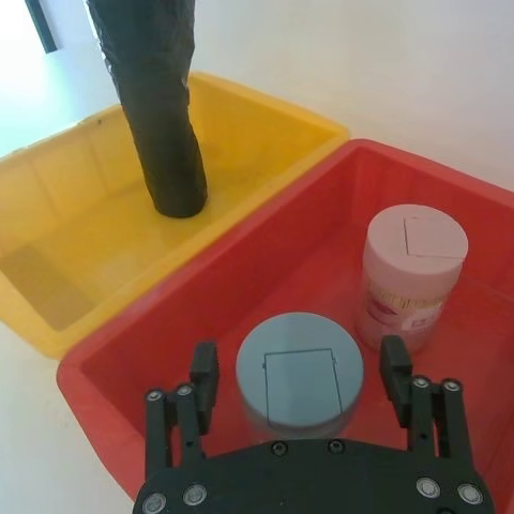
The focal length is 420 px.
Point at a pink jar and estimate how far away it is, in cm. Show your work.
Position in the image: (414, 274)
Edges: (362, 268), (454, 285)
Size in the image = √((454 − 362)² + (285 − 268)²) = 94 px
Physical size ≈ 4.6 cm
Depth = focal length × physical size / size in the image = 420 × 4.6 / 94 = 20.6 cm
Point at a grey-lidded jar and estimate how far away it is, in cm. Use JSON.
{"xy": [299, 369], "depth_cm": 16.1}
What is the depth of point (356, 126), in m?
0.388
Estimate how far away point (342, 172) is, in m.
0.289
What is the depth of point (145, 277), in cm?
21.4
